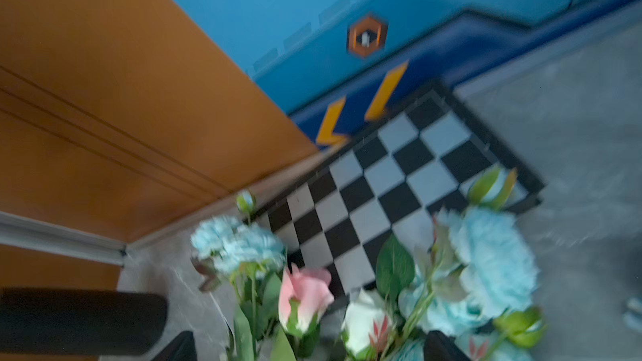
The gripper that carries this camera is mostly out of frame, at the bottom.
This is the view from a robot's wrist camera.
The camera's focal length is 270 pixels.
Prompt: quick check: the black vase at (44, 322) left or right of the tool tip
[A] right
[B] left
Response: B

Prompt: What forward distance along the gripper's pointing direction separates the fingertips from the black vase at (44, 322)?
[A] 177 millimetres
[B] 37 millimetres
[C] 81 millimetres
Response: A

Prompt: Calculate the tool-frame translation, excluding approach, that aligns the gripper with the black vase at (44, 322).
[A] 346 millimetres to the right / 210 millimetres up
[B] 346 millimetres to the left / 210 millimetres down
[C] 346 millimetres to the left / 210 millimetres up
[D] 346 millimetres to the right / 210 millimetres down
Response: B

